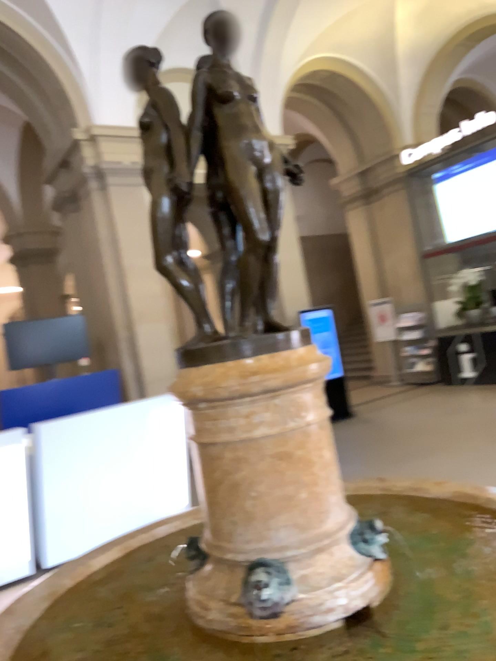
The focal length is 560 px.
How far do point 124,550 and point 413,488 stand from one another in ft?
4.12

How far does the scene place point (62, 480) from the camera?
452 cm

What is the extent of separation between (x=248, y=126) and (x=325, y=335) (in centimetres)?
68

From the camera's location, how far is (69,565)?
216 cm

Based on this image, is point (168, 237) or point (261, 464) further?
point (168, 237)

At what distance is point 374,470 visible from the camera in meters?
2.75

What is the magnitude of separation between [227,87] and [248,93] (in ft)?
0.22

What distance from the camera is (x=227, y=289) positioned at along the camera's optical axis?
1899 mm

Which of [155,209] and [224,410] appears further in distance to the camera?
[155,209]

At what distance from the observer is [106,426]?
479 cm

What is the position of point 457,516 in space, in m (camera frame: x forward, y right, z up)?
(2.22, 0.83, -0.75)

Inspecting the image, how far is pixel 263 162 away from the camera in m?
1.65

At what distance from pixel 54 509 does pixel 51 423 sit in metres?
0.67

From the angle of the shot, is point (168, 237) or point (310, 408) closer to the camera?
point (310, 408)

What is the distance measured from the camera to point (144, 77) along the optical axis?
1.77 metres

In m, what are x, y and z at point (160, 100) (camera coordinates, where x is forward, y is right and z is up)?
(1.71, -0.27, 0.70)

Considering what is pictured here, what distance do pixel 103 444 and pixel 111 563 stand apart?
2.68 metres

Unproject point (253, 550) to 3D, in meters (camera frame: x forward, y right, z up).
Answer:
(1.59, 0.01, -0.63)

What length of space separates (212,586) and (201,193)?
1.21 m

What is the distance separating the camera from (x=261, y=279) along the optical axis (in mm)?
1649

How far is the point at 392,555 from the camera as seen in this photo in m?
1.94
